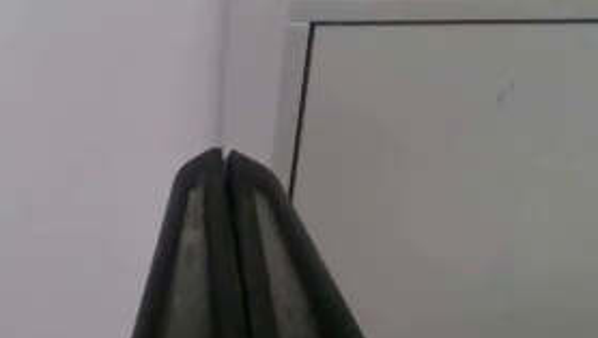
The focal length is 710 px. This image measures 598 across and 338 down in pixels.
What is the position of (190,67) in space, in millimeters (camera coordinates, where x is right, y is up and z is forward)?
(-88, 81, 559)

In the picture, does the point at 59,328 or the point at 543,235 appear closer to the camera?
the point at 543,235

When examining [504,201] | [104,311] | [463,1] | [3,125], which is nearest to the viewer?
[463,1]

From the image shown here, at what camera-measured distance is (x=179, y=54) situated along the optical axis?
1.809 feet

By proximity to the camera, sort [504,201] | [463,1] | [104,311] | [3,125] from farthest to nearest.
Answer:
[104,311]
[3,125]
[504,201]
[463,1]

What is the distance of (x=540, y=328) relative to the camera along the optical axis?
0.400m

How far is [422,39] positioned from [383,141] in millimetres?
46

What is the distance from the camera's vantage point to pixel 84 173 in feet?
1.973

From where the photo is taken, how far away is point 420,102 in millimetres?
294

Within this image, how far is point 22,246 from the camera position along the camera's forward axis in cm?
64.0

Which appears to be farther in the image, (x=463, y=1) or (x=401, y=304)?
(x=401, y=304)

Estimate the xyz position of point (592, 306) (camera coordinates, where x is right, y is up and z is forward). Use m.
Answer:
(0.150, -0.073, 0.395)

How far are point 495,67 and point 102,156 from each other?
15.38 inches

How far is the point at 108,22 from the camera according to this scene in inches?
20.71

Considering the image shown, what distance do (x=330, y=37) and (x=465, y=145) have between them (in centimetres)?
8.3

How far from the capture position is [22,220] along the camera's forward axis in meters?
0.621

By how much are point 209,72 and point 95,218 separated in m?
0.183

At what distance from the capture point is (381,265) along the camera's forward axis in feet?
1.146

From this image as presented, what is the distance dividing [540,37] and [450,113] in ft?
0.139

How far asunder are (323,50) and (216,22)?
288mm

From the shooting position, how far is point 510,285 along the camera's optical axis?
373mm

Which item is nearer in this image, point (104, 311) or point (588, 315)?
point (588, 315)

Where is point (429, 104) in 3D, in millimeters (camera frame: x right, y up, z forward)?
(50, 25, 296)
